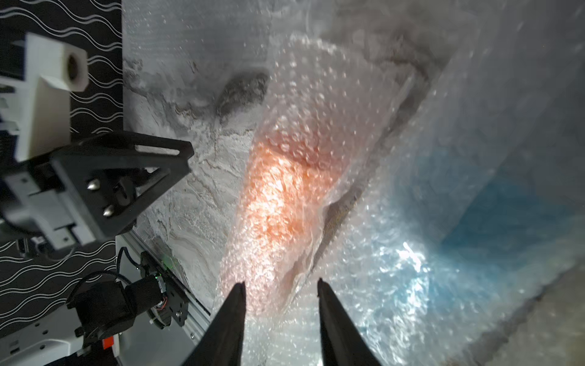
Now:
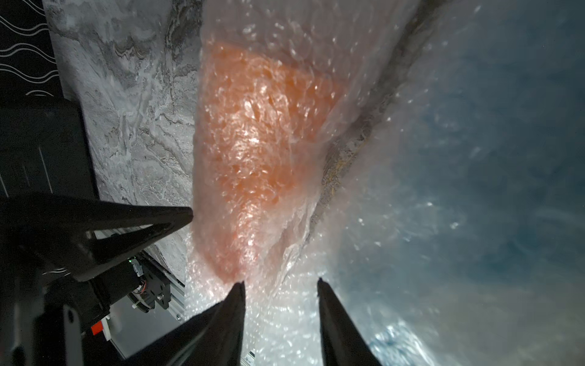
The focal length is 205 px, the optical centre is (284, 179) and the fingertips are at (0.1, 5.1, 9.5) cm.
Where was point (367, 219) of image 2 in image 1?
[348, 260]
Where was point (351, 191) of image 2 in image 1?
[339, 240]
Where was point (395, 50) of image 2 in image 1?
[374, 149]
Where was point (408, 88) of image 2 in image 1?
[384, 171]
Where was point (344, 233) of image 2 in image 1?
[335, 267]
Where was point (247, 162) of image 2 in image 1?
[275, 215]
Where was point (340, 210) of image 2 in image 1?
[333, 252]
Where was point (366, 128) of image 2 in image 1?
[358, 192]
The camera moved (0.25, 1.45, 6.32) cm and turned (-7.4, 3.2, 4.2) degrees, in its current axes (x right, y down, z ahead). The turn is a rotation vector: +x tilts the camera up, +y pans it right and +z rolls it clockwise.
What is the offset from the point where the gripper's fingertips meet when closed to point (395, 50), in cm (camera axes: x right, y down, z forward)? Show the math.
In image 1: (374, 149)
Lens distortion: small, but non-square pixels can throw off triangulation
Depth by eye ≈ 12.9 cm
Right of the camera ≈ 7.0 cm
Down from the camera ≈ -7.6 cm
Offset = (right, down, depth) - fingertips = (7.0, -7.6, 12.9) - (0.1, 5.1, 9.5) = (6.9, -12.7, 3.4) cm
Between the fingers? no
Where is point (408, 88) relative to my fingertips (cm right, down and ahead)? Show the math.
In image 1: (384, 171)
Lens distortion: small, but non-square pixels can throw off triangulation
Depth by eye ≈ 13.0 cm
Right of the camera ≈ 7.9 cm
Down from the camera ≈ -5.4 cm
Offset = (right, down, depth) - fingertips = (7.9, -5.4, 13.0) - (0.1, 5.1, 9.5) = (7.8, -10.5, 3.5) cm
Between the fingers? no
